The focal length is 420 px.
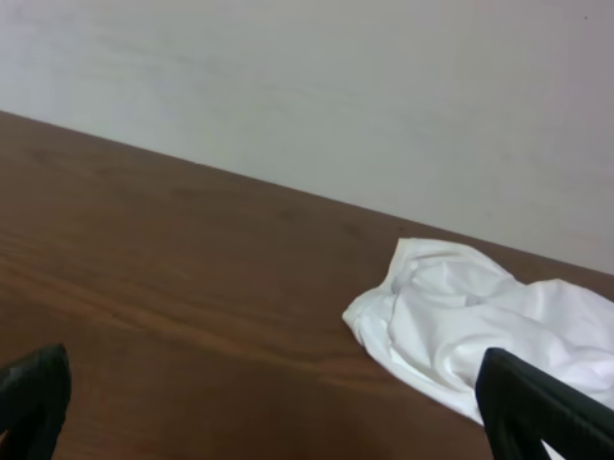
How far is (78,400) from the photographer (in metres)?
0.250

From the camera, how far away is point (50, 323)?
29.1cm

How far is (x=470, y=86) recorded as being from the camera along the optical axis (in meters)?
0.554

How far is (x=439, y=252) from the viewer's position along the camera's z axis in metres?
0.501

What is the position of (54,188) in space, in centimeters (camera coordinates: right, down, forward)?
(-28.5, -4.7, 44.4)

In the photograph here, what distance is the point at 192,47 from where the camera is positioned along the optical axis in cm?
54.2

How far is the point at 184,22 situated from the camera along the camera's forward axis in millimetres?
528

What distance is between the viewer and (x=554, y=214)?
631 mm

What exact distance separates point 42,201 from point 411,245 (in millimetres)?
416

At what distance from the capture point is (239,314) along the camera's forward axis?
360 mm

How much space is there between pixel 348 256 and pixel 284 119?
21.8 centimetres

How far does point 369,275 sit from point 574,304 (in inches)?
8.02

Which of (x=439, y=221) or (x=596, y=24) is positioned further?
(x=439, y=221)

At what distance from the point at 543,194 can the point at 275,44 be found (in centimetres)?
43.1

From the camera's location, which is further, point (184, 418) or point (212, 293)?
point (212, 293)

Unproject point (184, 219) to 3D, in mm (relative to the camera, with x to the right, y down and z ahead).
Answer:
(-140, -13, 467)

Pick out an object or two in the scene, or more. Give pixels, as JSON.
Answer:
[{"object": "T-shirt", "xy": [493, 339]}]

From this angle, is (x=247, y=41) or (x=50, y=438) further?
(x=247, y=41)
